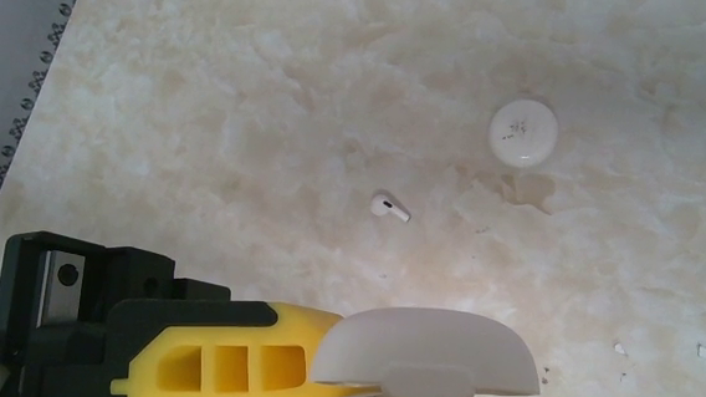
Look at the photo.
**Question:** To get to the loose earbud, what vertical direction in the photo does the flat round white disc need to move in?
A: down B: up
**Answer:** A

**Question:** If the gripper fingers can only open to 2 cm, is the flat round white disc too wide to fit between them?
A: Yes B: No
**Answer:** A

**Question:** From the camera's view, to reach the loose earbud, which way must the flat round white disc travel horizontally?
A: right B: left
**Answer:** B

